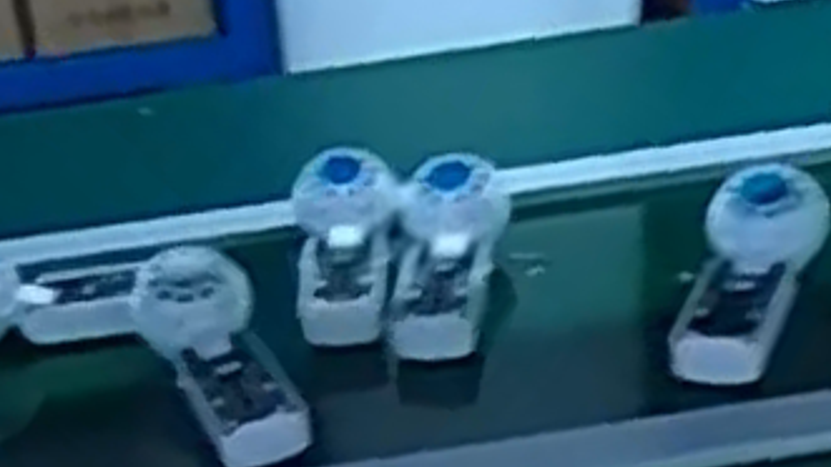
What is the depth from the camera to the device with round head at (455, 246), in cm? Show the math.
Edge pixels: (460, 153), (438, 363)
True size across the view ≈ 12.2 cm
Size in the image = √((460 − 438)² + (363 − 153)²) = 211 px
Focal length ≈ 1690 px
Distance from the camera = focal length × true size / size in the image = 1690 × 12.2 / 211 = 97.7 cm
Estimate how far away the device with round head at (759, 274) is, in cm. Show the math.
Edge pixels: (794, 164), (692, 386)
True size across the view ≈ 13.2 cm
Size in the image = √((794 − 692)² + (386 − 164)²) = 244 px
Distance from the camera = focal length × true size / size in the image = 1690 × 13.2 / 244 = 91.4 cm
